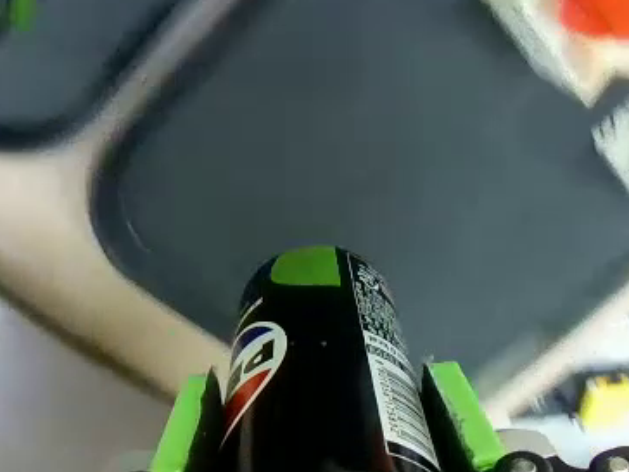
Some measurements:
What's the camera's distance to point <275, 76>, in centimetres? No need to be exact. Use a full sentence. Along the camera's viewing axis, point <275, 76> is 27 cm out.
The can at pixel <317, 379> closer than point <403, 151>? yep
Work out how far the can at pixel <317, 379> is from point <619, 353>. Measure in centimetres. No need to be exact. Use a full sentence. The distance of the can at pixel <317, 379> from point <619, 353> is about 57 cm.
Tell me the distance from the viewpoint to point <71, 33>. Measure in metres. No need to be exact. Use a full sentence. The estimated depth of point <71, 33> from the camera is 0.25 m.
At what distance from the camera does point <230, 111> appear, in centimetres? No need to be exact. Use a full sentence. The estimated depth of point <230, 111> from the camera is 27 cm.
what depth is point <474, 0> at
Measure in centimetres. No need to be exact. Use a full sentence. The depth of point <474, 0> is 26 cm.
